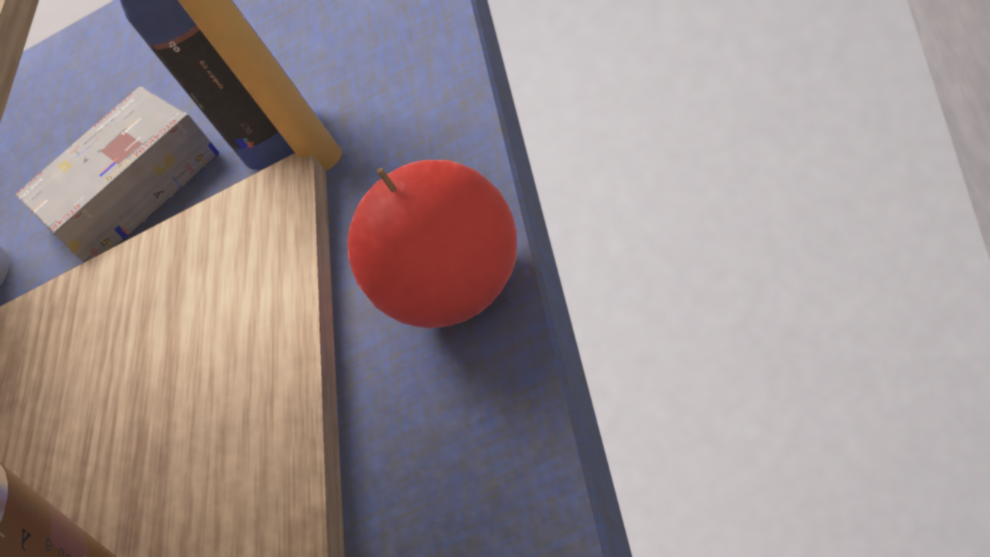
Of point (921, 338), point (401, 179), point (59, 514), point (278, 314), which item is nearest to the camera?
point (59, 514)

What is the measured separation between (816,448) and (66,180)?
1.049 m

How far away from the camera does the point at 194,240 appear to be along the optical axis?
1.967 ft

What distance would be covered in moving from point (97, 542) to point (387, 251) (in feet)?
0.452

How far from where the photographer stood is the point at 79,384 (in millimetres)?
562

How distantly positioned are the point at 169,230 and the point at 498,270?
0.227 m

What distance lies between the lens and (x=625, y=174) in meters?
1.999

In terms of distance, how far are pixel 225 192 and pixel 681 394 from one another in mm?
1104

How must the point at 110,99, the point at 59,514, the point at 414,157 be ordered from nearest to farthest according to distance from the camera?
the point at 59,514 → the point at 414,157 → the point at 110,99

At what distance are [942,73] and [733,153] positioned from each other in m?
0.908

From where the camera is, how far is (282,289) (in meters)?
0.537

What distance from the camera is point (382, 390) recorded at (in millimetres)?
480

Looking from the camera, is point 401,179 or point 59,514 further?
point 401,179

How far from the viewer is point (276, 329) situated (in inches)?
20.46

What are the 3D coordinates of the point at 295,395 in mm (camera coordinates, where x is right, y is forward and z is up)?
(-77, 484, -45)

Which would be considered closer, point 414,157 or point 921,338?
point 414,157

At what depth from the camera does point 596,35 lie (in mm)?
2312

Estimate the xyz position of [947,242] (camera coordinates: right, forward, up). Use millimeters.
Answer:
(576, 1602, 46)

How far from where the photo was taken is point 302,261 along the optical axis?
0.545 meters

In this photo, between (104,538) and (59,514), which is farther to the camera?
(104,538)

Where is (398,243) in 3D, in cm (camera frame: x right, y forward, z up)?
(-3.4, 44.7, 1.3)

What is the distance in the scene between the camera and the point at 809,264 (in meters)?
1.687

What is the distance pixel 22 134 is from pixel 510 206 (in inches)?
17.16
